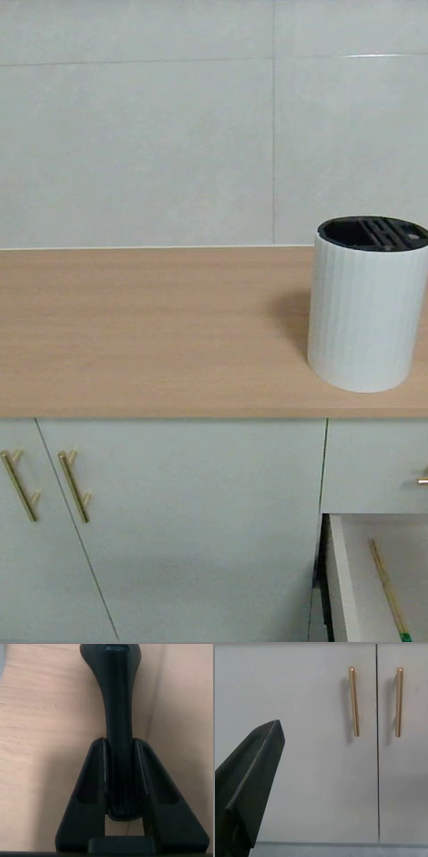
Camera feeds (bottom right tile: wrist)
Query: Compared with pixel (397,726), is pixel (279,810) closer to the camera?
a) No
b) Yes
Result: a
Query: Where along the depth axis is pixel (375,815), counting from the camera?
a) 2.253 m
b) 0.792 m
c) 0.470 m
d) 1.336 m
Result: b
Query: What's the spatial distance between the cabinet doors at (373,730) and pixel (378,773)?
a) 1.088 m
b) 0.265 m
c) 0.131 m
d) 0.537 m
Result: c
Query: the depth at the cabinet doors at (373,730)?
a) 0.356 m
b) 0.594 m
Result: b
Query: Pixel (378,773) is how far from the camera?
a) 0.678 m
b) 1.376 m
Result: a
